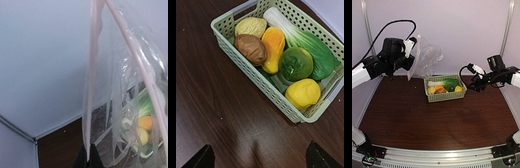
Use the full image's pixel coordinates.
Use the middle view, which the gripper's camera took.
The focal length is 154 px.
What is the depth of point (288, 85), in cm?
35.5
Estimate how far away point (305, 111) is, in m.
0.316
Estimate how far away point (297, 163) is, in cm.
28.0
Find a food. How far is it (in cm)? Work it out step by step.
Pixel: (291, 62)
Endpoints: (282, 54), (308, 76)
Size in pixels = √((308 - 282)² + (76 - 54)²) = 34 px
True size ≈ 6.9 cm
Depth = focal length × true size / size in pixels = 154 × 6.9 / 34 = 31.3 cm
